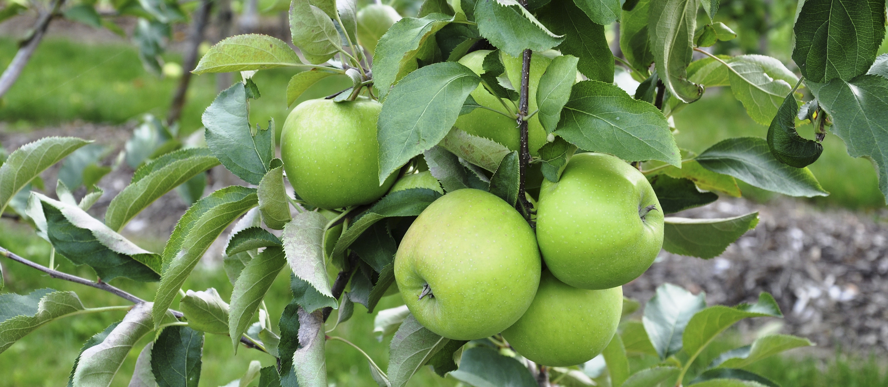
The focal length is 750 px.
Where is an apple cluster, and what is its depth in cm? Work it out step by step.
Pixel: (488, 234)
Edges: (281, 141), (622, 290)
Span in the image = √((622 − 281)² + (290 − 141)²) = 372 px
Actual span ≈ 18.9 cm
Depth = focal length × actual span / span in the image = 750 × 18.9 / 372 = 38.1 cm
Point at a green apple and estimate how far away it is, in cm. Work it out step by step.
Pixel: (467, 266)
Edges: (447, 337), (488, 193)
Span in the image = √((488 − 447)² + (337 − 193)²) = 150 px
Actual span ≈ 7.4 cm
Depth = focal length × actual span / span in the image = 750 × 7.4 / 150 = 37.0 cm
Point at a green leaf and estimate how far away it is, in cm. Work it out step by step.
Pixel: (198, 239)
Edges: (152, 311), (237, 186)
Span in the image = √((237 − 152)² + (311 − 186)²) = 151 px
Actual span ≈ 8.1 cm
Depth = focal length × actual span / span in the image = 750 × 8.1 / 151 = 40.2 cm
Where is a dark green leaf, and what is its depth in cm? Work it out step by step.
Pixel: (759, 167)
Edges: (708, 149), (827, 192)
Span in the image = √((827 − 708)² + (192 − 149)²) = 127 px
Actual span ≈ 7.9 cm
Depth = focal length × actual span / span in the image = 750 × 7.9 / 127 = 46.7 cm
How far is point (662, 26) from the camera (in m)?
0.393
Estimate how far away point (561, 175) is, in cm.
39.2
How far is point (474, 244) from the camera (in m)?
0.370
